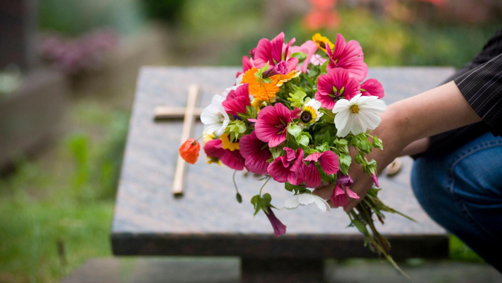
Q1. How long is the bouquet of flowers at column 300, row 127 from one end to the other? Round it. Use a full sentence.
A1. The actual length of the bouquet of flowers at column 300, row 127 is close to 0.4 m.

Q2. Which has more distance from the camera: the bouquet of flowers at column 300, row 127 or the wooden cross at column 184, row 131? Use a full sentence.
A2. Of the wooden cross at column 184, row 131 and the bouquet of flowers at column 300, row 127, the one farther from the camera is the wooden cross.

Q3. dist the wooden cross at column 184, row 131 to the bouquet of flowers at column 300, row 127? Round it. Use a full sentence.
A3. Going straight from the wooden cross at column 184, row 131 to the bouquet of flowers at column 300, row 127 covers 0.5 m.

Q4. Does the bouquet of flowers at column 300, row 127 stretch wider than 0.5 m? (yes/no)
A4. No.

